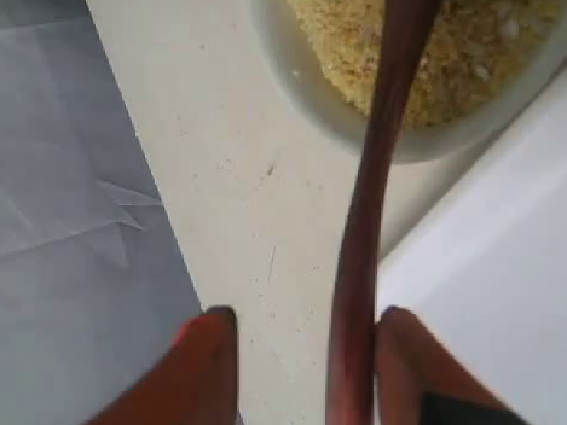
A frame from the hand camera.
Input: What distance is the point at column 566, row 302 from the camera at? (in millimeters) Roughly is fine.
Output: 170 millimetres
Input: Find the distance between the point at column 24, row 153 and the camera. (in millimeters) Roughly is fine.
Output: 533 millimetres
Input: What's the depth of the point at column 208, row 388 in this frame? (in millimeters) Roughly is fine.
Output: 93 millimetres
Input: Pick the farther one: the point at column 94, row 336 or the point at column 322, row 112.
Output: the point at column 94, row 336
